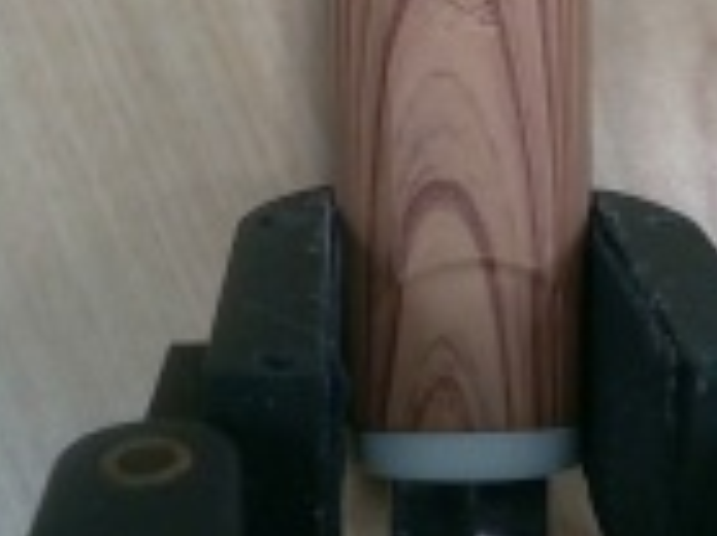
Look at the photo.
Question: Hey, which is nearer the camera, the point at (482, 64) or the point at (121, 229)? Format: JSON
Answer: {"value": "point at (482, 64)"}

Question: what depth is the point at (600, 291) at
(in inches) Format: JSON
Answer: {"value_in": 3.4}

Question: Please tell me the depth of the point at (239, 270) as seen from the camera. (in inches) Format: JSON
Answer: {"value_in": 3.3}

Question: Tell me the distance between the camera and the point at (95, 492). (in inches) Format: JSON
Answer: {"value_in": 2.7}

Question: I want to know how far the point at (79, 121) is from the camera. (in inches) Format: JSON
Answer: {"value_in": 4.3}

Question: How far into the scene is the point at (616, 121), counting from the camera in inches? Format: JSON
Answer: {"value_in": 4.3}

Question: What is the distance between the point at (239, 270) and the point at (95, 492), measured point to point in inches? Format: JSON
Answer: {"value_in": 0.9}

